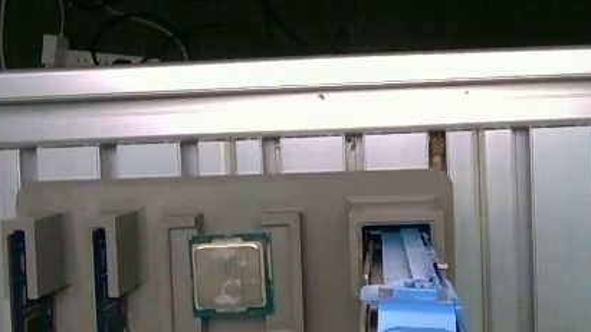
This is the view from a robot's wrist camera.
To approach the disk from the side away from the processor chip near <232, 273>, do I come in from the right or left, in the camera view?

right

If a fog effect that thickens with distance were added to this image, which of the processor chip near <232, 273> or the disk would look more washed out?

the processor chip

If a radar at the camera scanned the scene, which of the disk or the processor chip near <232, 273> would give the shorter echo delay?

the disk

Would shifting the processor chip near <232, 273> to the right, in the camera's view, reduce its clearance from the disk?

yes

